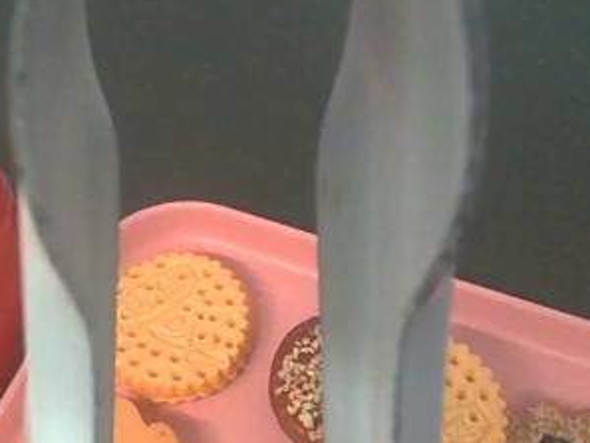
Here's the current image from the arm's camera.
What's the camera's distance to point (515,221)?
29 cm

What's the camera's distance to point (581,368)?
26 cm

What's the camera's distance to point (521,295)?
27 cm

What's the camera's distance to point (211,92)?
32 cm

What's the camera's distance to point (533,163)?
31 cm

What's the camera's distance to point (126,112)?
32 cm

